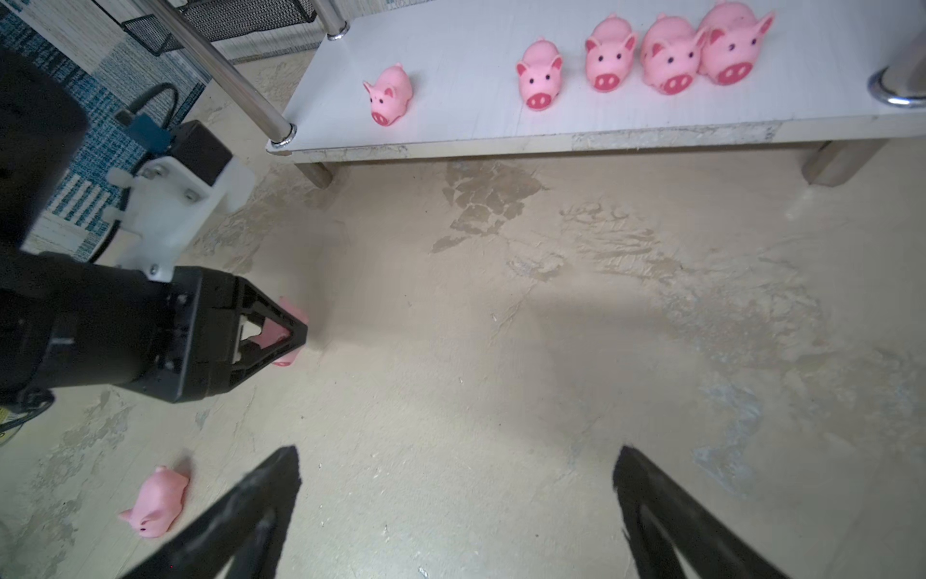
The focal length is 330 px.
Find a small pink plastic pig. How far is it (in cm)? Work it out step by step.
Pixel: (731, 51)
Edges: (708, 31), (759, 53)
Size in pixels = sqrt((759 - 708)^2 + (53 - 31)^2) = 56 px
True size ≈ 3.2 cm
Distance = focal length * true size / size in pixels = 330 * 3.2 / 56 = 18.9 cm
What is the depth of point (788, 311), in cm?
20.8
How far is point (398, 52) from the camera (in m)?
0.34
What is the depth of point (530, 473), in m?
0.21
